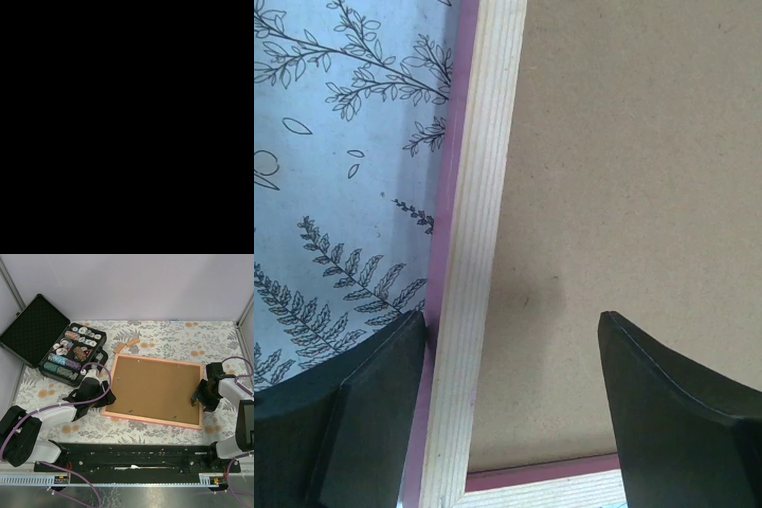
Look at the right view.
### Estimate how far the brown board at pixel (726, 191) sits to the left or right of the gripper tips.
Right: 9.6 cm

### distance left right from fingers to the pale wooden rail at pixel (478, 212)?
Left: 1.1 cm

### What is the forward (approach-axis) distance from the jaw tips to the brown board at pixel (726, 191)?
7.5 cm

